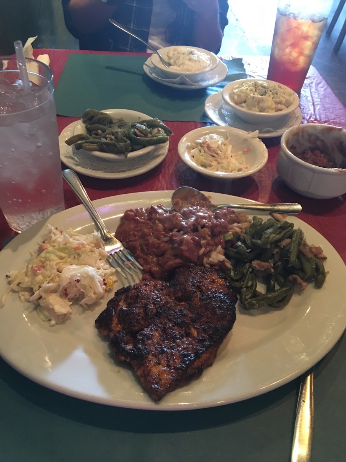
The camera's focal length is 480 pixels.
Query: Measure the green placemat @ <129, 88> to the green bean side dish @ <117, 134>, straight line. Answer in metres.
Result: 0.265
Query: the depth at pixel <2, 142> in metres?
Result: 0.515
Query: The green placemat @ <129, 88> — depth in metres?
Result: 0.904
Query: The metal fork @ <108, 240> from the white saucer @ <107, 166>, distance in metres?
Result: 0.137
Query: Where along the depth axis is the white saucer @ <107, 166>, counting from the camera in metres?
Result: 0.673
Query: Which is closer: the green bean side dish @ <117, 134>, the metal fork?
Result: metal fork
